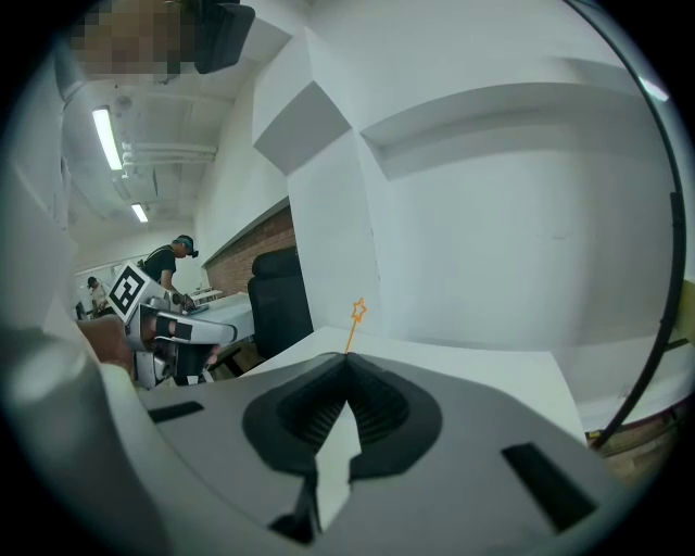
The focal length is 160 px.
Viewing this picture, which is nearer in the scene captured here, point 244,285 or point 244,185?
point 244,185

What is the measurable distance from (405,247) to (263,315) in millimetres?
923

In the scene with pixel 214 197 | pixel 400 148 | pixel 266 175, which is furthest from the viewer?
pixel 214 197

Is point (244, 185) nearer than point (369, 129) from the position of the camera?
No

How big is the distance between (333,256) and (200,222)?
12.376 ft

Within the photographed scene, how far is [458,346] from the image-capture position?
1.803ft

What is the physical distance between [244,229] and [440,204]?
1450 mm

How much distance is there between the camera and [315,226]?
63.1cm

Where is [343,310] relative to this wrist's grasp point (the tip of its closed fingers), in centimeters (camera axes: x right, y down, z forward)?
(-0.4, 7.9, 52.9)

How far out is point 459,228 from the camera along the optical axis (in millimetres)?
477

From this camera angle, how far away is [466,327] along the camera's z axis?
52.2cm

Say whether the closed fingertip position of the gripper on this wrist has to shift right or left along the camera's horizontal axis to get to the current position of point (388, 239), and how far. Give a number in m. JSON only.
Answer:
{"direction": "right", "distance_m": 0.153}

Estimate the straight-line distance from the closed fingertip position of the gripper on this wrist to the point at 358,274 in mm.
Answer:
453

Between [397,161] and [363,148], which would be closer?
[363,148]

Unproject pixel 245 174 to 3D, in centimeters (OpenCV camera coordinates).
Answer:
(-78.7, -80.2, 104.4)

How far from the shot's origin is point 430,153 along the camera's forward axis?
46.6 centimetres

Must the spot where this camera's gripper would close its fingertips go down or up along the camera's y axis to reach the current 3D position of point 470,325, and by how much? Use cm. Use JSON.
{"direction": "down", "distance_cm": 12.8}

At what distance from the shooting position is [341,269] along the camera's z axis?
1.956 ft

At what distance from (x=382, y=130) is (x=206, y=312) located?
1780mm

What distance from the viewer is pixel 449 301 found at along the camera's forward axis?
54.9cm

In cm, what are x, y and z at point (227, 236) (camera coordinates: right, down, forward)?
(-129.3, -43.9, 152.9)

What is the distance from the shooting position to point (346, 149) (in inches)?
18.40

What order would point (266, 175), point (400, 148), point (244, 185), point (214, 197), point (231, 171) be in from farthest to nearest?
point (214, 197)
point (231, 171)
point (244, 185)
point (266, 175)
point (400, 148)

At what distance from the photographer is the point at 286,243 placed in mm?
1116

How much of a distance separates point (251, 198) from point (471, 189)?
4.258 ft

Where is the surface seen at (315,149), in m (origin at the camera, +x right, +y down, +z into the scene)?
(-0.119, -0.486, 0.529)

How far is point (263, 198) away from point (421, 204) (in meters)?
0.94
